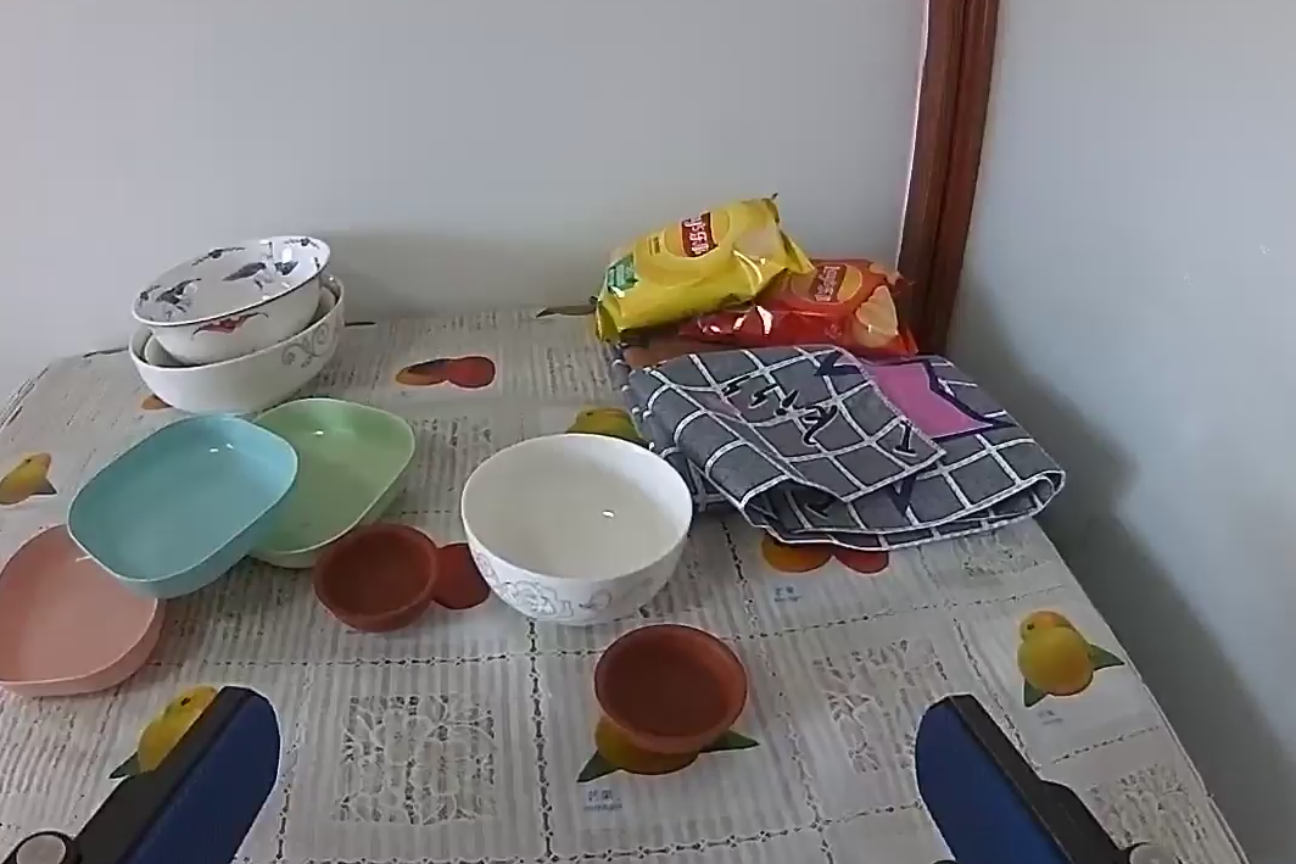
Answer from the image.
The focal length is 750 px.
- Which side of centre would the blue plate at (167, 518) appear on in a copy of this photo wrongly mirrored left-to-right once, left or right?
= right
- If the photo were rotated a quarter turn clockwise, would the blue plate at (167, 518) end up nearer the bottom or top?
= top
